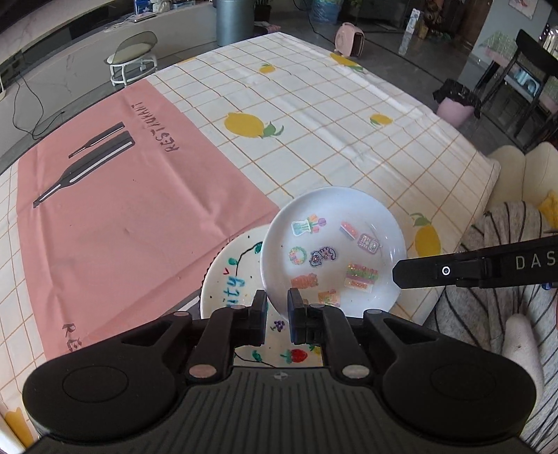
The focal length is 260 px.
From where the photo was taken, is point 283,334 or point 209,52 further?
point 209,52

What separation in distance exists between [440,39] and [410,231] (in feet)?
15.096

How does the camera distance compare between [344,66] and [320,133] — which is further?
[344,66]

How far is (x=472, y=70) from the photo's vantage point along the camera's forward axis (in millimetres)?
2217

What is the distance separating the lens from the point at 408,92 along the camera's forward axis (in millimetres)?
1315

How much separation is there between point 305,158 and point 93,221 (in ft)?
0.853

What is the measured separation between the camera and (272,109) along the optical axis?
359 mm

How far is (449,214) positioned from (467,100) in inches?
45.30

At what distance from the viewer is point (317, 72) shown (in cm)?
44.1

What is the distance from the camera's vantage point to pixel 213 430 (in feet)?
0.126

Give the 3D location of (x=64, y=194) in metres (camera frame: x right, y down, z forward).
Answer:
(-0.278, -0.045, 0.253)

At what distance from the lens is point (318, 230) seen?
162 millimetres

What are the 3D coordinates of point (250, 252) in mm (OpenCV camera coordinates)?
(-25, 21, 223)

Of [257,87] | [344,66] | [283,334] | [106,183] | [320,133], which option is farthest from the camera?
[344,66]

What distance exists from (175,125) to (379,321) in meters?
0.348

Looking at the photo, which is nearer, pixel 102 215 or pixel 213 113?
pixel 102 215

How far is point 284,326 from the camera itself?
19.1 cm

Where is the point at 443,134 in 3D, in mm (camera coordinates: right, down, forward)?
(302, -173, 391)

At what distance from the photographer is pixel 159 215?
25.1 cm

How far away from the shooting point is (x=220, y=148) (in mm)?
307

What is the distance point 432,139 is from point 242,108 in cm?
31.7

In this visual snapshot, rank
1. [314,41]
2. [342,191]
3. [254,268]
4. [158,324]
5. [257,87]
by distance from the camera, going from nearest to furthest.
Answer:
[158,324] → [342,191] → [254,268] → [257,87] → [314,41]

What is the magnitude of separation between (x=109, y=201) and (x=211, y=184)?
12.5 centimetres
